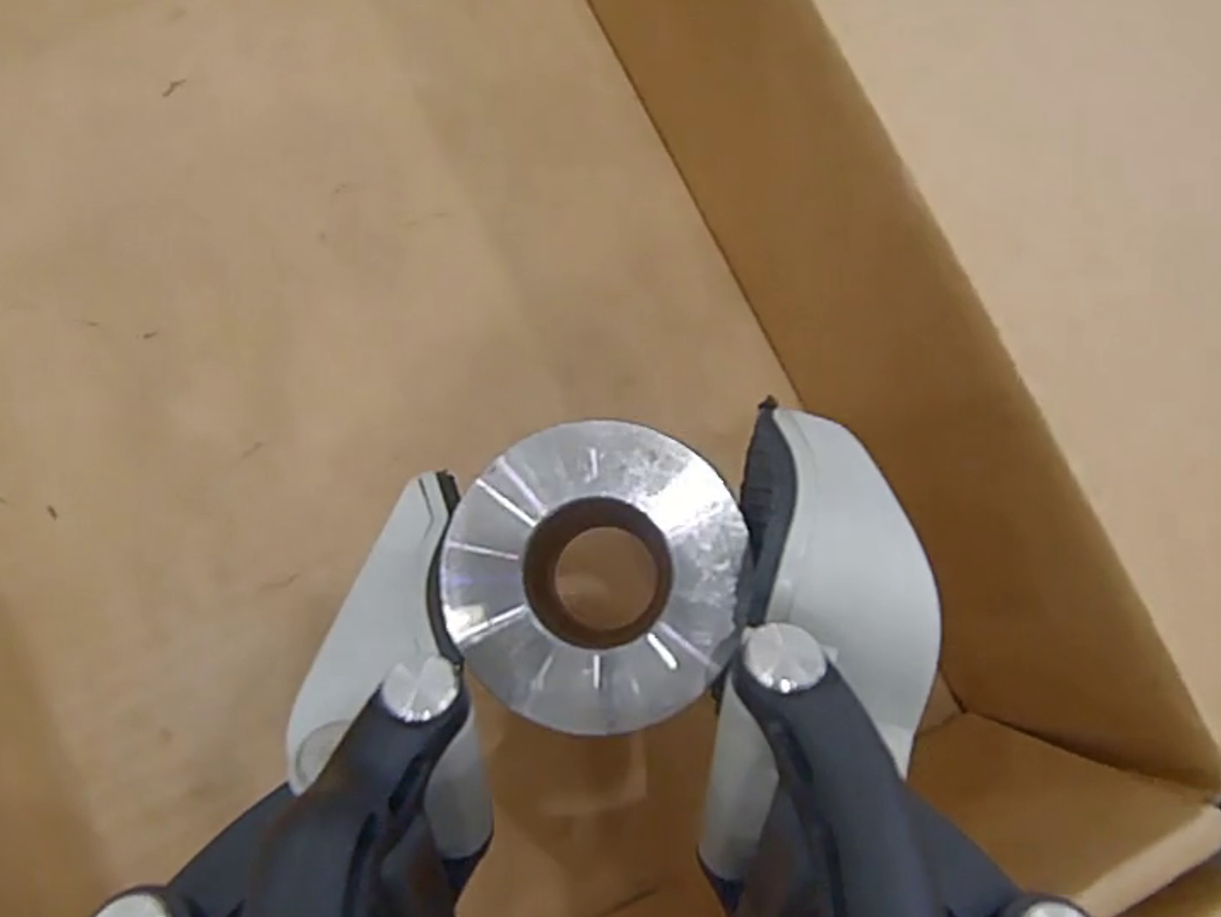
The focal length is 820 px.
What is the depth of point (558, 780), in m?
0.16
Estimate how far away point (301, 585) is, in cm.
16.6
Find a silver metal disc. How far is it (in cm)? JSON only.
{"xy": [563, 483], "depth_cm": 11.0}
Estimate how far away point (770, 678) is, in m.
0.09
